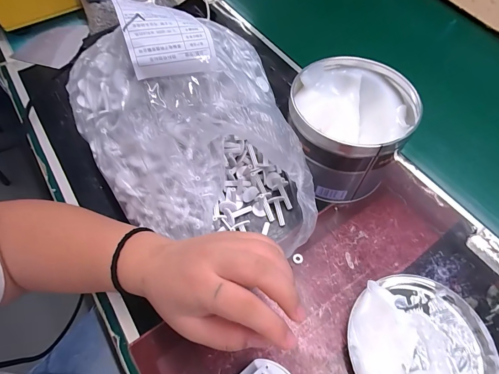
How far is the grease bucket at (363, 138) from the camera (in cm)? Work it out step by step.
Endpoints: (355, 56), (355, 201)
True size ≈ 16.5 cm
Apparent size = 201 − 56 = 145 px
Focal length ≈ 300 px
Depth = focal length × true size / apparent size = 300 × 16.5 / 145 = 34.1 cm
